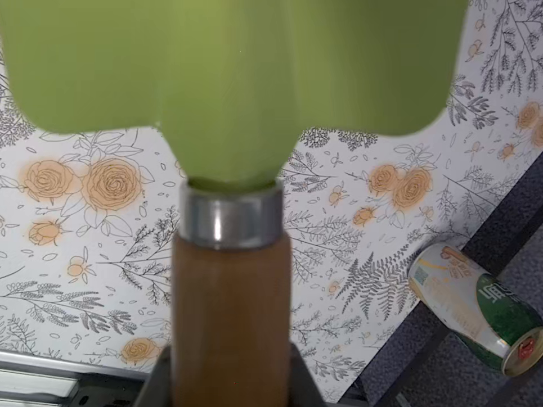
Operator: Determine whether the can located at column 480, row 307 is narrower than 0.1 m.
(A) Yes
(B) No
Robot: A
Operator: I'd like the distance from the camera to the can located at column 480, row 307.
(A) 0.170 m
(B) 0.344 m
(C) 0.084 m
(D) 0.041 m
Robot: B
